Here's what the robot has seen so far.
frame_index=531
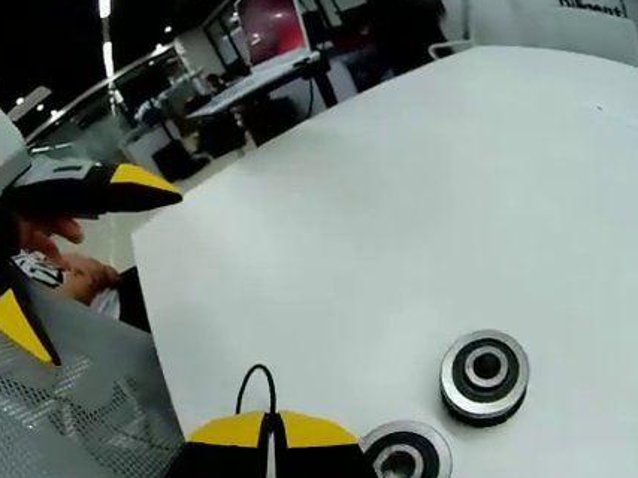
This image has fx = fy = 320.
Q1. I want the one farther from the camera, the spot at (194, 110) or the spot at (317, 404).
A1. the spot at (194, 110)

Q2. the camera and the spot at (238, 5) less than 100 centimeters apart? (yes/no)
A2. yes

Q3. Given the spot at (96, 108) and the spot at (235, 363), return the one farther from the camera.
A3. the spot at (96, 108)

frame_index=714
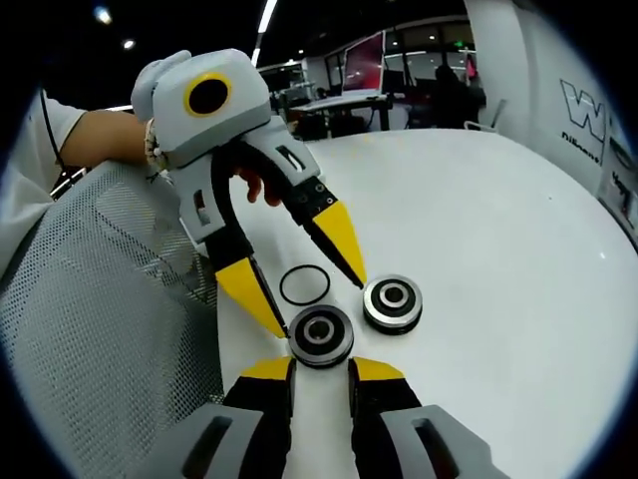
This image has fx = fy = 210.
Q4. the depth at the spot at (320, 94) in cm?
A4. 337.9 centimeters

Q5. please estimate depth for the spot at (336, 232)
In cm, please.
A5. 11.4 centimeters

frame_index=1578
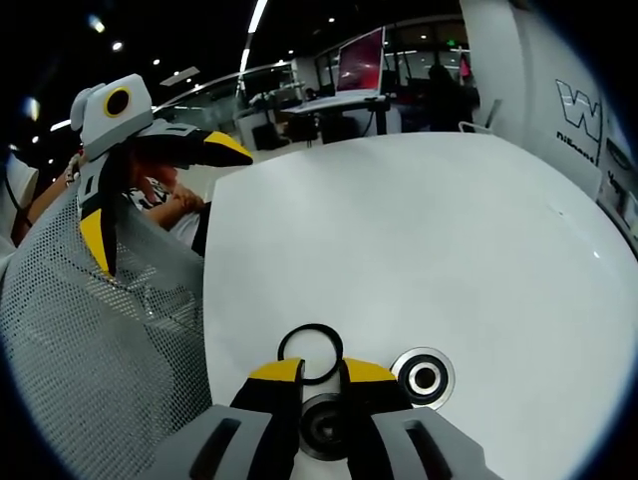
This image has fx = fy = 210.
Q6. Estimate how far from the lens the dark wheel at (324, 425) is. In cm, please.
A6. 8.4 centimeters

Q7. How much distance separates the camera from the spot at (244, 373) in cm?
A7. 12.7 centimeters

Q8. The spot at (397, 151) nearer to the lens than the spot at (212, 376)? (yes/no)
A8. no

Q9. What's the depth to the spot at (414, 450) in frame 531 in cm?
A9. 9.7 centimeters

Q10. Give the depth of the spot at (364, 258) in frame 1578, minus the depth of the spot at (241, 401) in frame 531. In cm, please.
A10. 3.4 centimeters

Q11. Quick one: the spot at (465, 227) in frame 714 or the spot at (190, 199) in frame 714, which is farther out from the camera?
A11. the spot at (465, 227) in frame 714

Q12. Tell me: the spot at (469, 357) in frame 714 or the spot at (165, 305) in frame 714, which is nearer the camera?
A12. the spot at (469, 357) in frame 714

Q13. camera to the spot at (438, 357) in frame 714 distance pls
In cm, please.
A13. 11.4 centimeters

